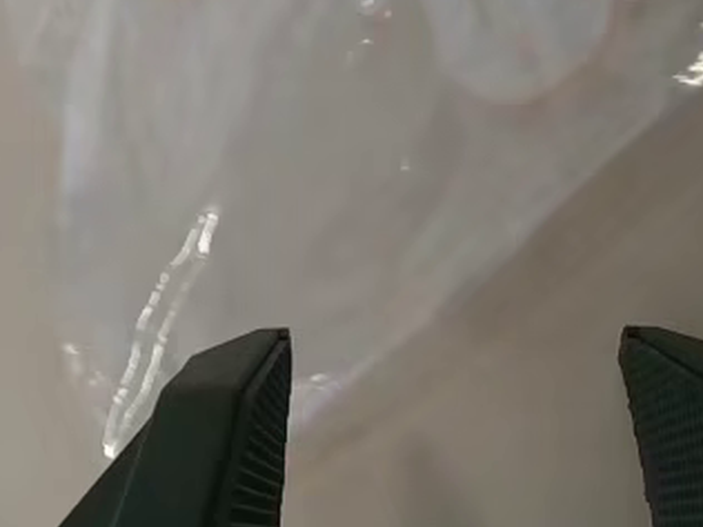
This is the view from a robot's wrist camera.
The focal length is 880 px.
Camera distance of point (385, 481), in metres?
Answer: 0.127 metres
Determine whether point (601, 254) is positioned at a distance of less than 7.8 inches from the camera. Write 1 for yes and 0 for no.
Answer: 1
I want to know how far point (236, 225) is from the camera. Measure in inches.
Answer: 6.4 inches
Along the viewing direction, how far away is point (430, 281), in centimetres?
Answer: 12.4 centimetres
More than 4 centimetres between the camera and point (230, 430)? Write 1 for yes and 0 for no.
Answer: 1
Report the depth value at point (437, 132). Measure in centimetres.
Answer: 12.3 centimetres
